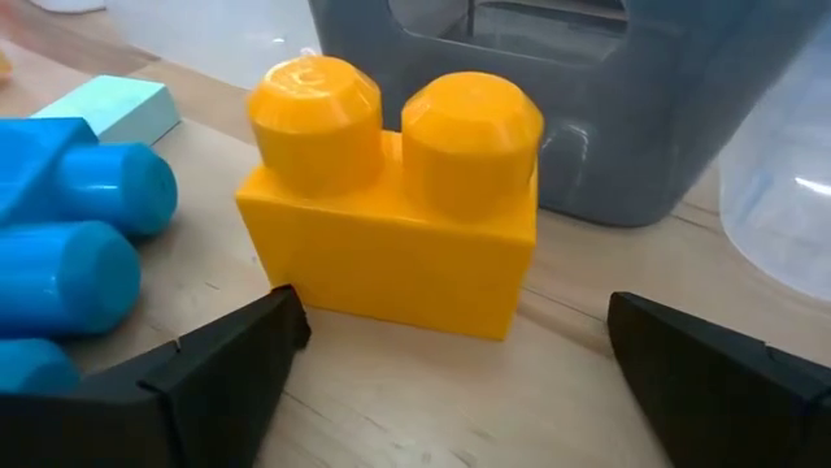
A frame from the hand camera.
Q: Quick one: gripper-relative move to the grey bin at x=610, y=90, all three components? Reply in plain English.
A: Expressed in the hand's own frame, the displacement to the grey bin at x=610, y=90 is 1.5 inches to the right, 2.1 inches up and 0.5 inches forward.
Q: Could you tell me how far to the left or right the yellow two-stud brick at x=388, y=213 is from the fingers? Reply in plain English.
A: The TCP must translate sideways to align with the yellow two-stud brick at x=388, y=213, by 0.6 inches to the left.
